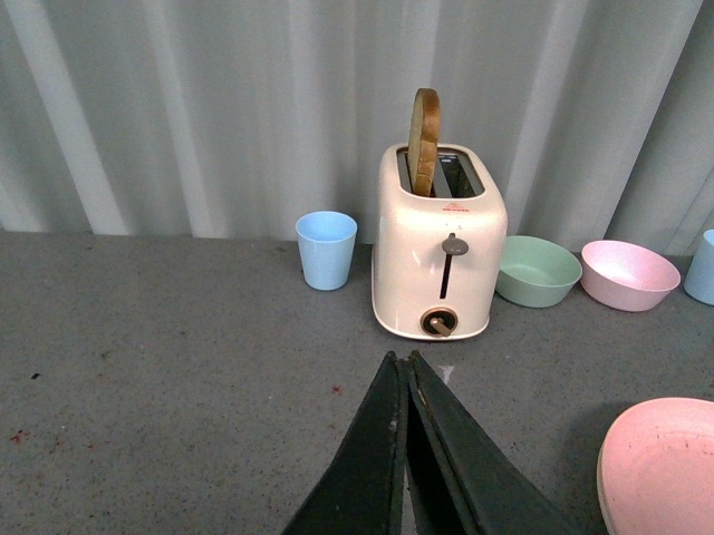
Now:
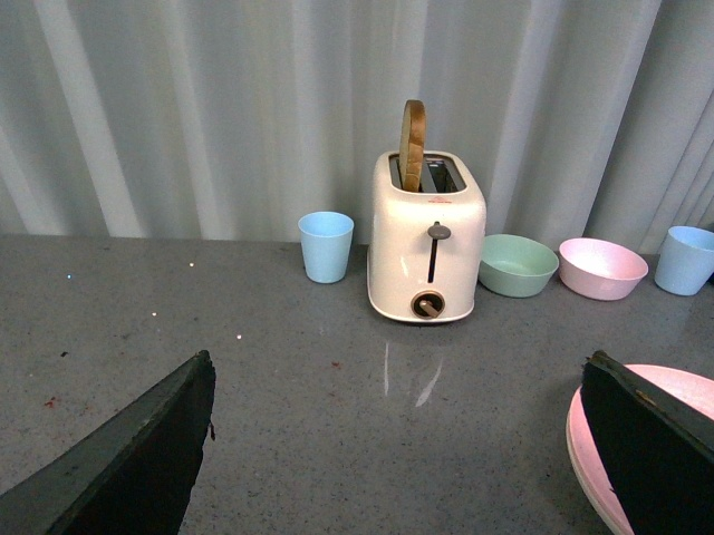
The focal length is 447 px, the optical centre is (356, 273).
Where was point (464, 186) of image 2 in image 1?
[482, 189]
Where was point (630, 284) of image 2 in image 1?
[660, 295]
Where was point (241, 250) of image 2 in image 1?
[234, 250]
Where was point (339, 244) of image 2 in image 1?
[341, 249]
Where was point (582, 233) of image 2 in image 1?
[606, 231]
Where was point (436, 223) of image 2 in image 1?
[451, 235]
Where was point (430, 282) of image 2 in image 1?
[442, 298]
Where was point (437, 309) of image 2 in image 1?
[449, 326]
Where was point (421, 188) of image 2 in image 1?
[433, 191]
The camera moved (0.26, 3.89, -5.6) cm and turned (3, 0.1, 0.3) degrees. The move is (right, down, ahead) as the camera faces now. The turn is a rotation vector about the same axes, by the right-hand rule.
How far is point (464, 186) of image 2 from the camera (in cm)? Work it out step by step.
Same point in image 1: (482, 189)
Lens distortion: small
Without the rotation = (482, 189) rotated by (-3, -0.1, -0.3) degrees = (480, 212)
Parallax in y = 212 - 186 = 26 px
Pixels from centre = 212 - 273 = -61 px
Depth = (focal length * move down - pixels from centre * move ahead) / parallax = (447 * 3.89 - (-61) * (-5.6)) / 26 = (1738.83 - 341.6) / 26 = 1397.23 / 26 = 53.7 cm
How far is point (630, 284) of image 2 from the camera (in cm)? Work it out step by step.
Same point in image 1: (660, 295)
Lens distortion: small
Without the rotation = (660, 295) rotated by (-3, -0.1, -0.3) degrees = (660, 317)
Parallax in y = 317 - 284 = 33 px
Pixels from centre = 317 - 273 = 44 px
Depth = (focal length * move down - pixels from centre * move ahead) / parallax = (447 * 3.89 - 44 * (-5.6)) / 33 = (1738.83 - (-246.4)) / 33 = 1985.23 / 33 = 60.2 cm
